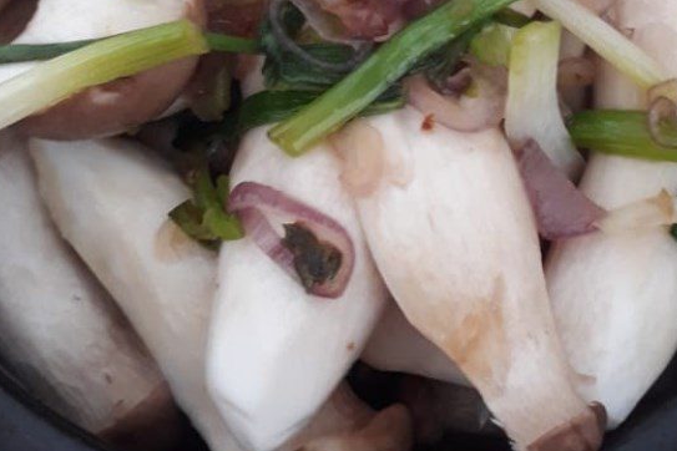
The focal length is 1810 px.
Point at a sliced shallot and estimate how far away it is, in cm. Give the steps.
Location: (299, 237)
Edge pixels: (235, 186), (348, 279)
Size in pixels = √((348 - 235)² + (279 - 186)²) = 146 px
Physical size ≈ 2.6 cm
Distance from the camera = focal length · physical size / size in pixels = 1810 · 2.6 / 146 = 32.2 cm
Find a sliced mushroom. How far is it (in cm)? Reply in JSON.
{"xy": [647, 264], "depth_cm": 32.9}
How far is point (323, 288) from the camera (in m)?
0.314
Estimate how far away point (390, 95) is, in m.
0.322
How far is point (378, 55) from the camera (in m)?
0.318
